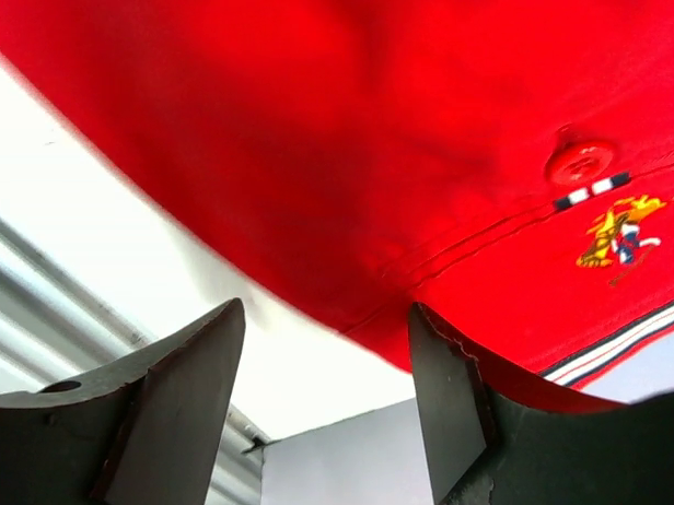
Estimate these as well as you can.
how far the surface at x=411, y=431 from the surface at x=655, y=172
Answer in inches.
~7.0 inches
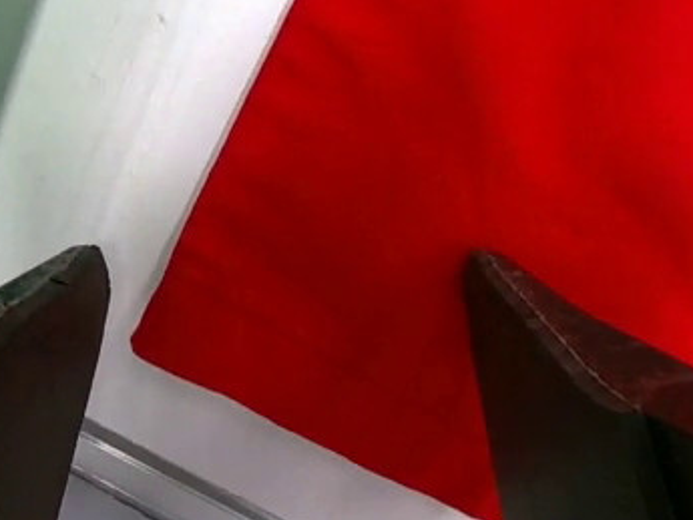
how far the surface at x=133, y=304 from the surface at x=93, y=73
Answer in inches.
~1.9 inches
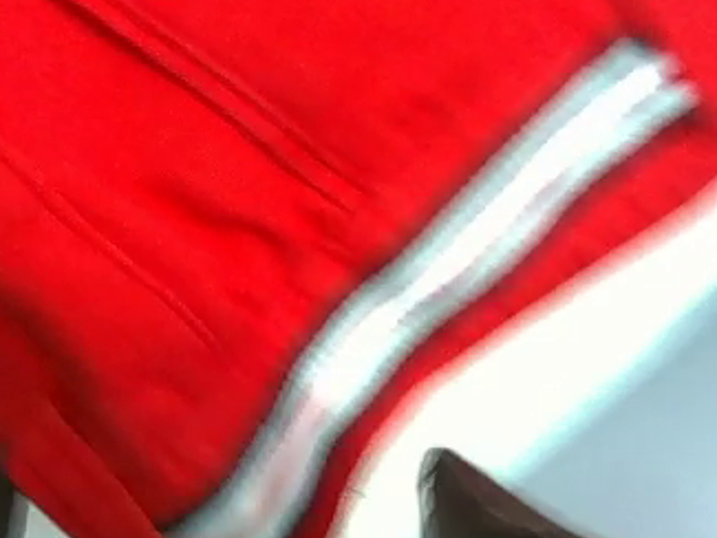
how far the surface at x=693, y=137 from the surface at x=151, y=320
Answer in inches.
~6.2 inches
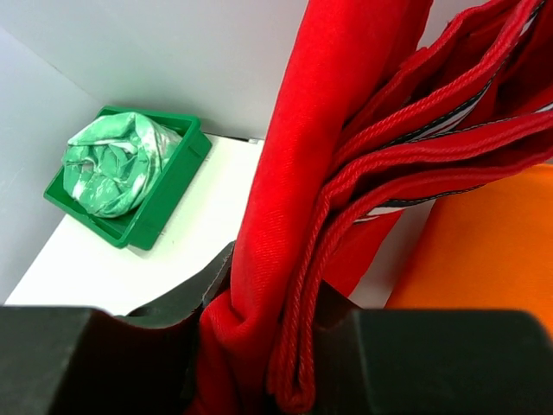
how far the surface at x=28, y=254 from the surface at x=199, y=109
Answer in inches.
~22.5 inches
